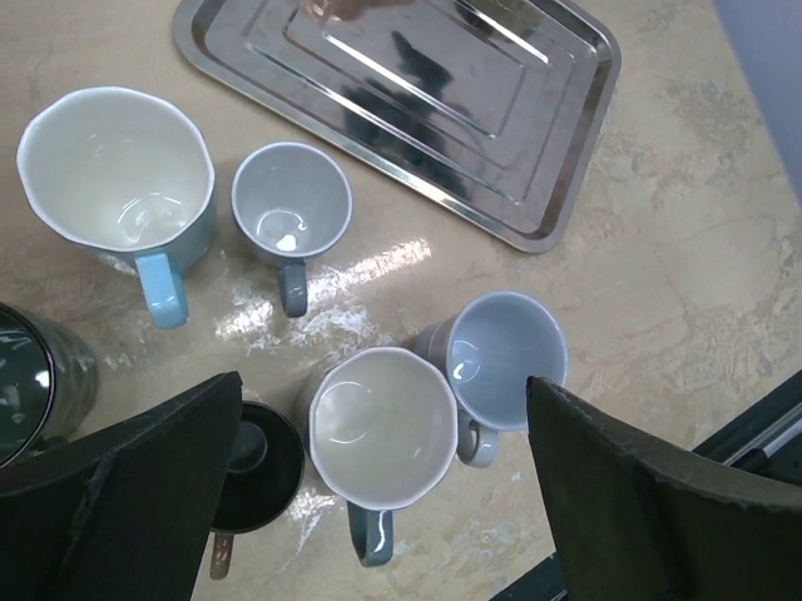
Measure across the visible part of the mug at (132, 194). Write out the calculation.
Physical size ≈ 7.9 cm
Opposite edges: (83, 248), (195, 126)
Size in pixels = √((195 − 83)² + (248 − 126)²) = 166 px
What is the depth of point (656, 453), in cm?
8.6
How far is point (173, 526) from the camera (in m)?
0.104
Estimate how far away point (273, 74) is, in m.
0.374
